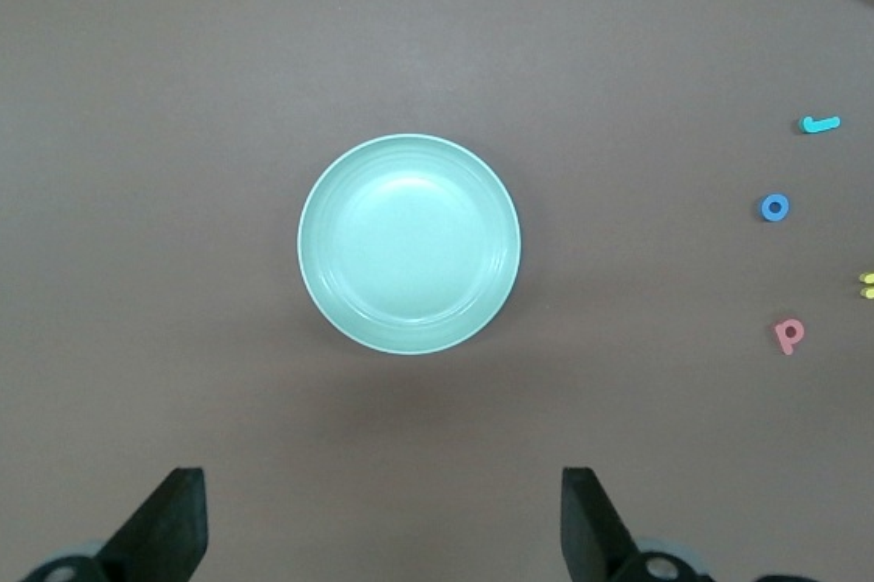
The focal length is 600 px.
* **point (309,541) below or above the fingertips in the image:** below
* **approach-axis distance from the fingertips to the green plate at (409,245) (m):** 0.393
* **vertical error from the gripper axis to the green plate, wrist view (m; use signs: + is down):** -0.035
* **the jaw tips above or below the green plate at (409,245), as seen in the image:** below
